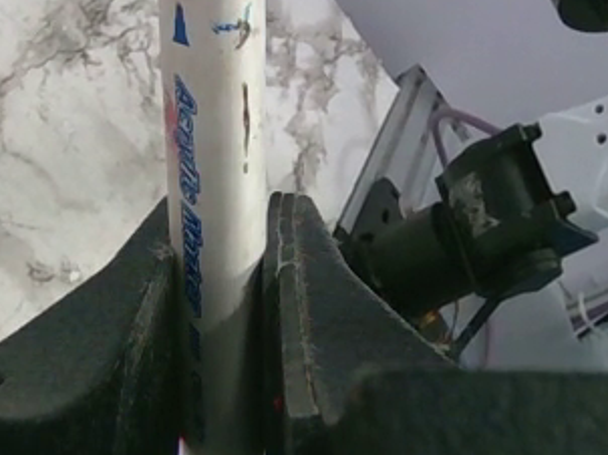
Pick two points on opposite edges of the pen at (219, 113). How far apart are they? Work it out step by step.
True size ≈ 1.1 cm
Edge pixels: (166, 114), (263, 113)
Size in the image = √((263 - 166)² + (114 - 113)²) = 97 px
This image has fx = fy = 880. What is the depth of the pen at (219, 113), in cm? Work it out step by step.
Depth = focal length × true size / size in the image = 880 × 1.1 / 97 = 10.0 cm
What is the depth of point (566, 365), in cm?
78.7
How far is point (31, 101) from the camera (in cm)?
41.6
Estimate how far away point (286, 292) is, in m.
0.10
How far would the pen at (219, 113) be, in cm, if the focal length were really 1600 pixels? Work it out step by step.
Depth = focal length × true size / size in the image = 1600 × 1.1 / 97 = 18.1 cm
